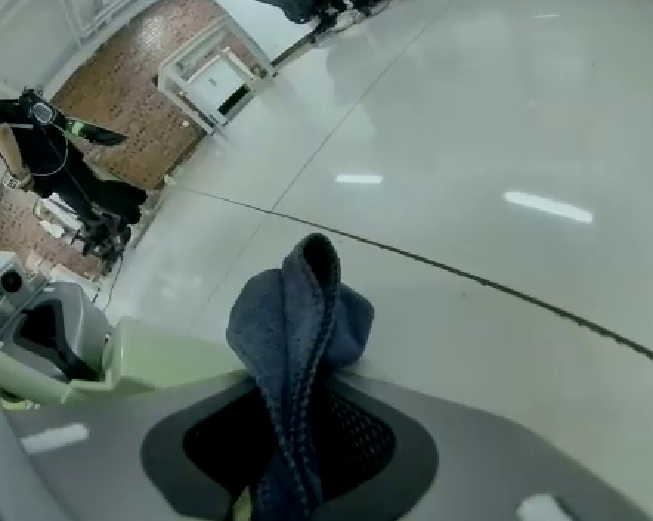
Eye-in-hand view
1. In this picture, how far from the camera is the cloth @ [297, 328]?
8.8 centimeters
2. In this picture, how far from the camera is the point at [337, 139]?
28.4 centimeters
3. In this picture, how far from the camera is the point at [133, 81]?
213.5 centimeters
